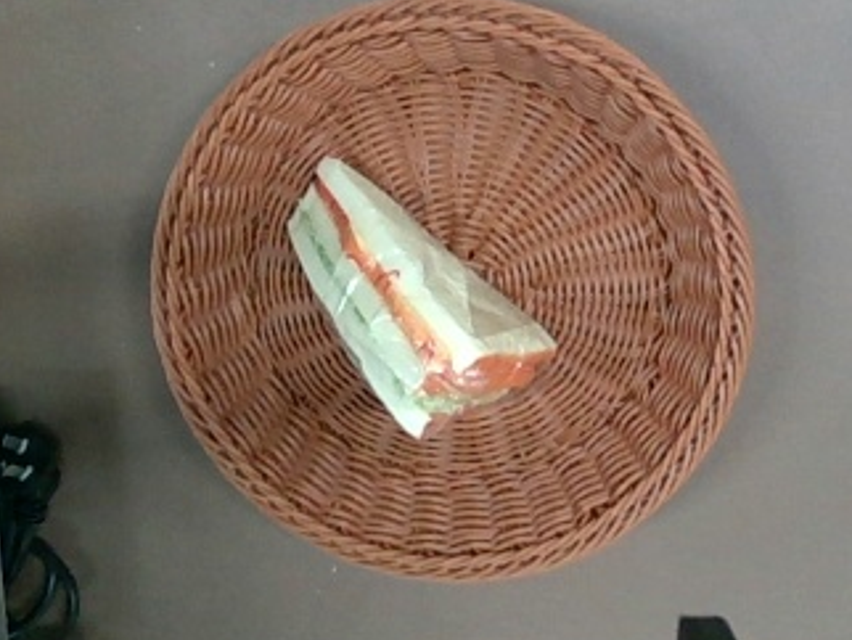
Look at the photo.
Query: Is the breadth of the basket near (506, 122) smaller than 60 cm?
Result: yes
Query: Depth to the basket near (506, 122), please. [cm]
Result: roughly 51.9 cm
